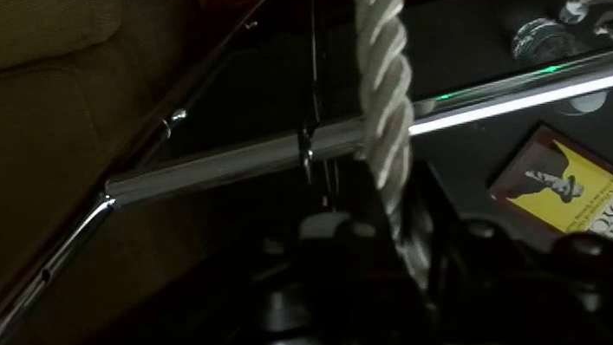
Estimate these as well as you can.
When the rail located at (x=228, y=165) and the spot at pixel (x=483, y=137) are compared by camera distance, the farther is the spot at pixel (x=483, y=137).
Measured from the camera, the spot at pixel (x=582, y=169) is 775 mm away.
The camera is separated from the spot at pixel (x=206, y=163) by 374 mm.
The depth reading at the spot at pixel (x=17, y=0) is 739 mm.
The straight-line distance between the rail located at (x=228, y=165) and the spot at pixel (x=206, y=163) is 14 mm.
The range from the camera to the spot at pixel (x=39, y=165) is 837 mm.
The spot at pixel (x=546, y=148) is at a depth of 767 mm.
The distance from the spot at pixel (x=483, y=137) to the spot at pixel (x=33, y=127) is 571 mm.
